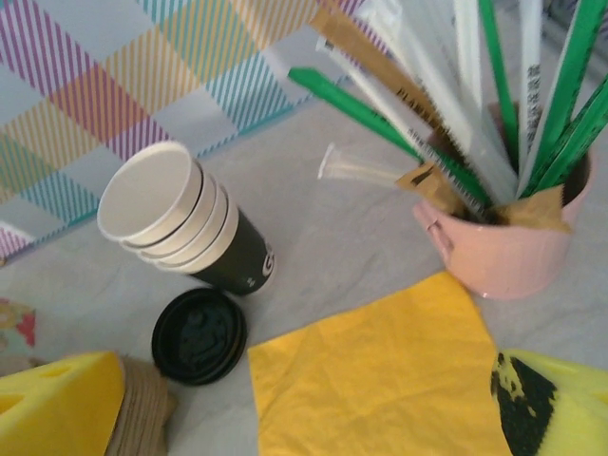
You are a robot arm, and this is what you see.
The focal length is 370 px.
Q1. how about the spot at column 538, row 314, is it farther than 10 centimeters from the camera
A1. yes

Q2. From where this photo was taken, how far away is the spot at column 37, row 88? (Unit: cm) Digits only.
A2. 45.6

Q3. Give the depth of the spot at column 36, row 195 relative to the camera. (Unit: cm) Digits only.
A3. 58.4

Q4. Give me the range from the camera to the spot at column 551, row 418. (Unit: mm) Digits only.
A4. 72

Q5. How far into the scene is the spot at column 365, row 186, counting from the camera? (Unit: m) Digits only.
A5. 0.395

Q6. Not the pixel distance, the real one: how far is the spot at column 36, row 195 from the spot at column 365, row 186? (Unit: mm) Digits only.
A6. 520

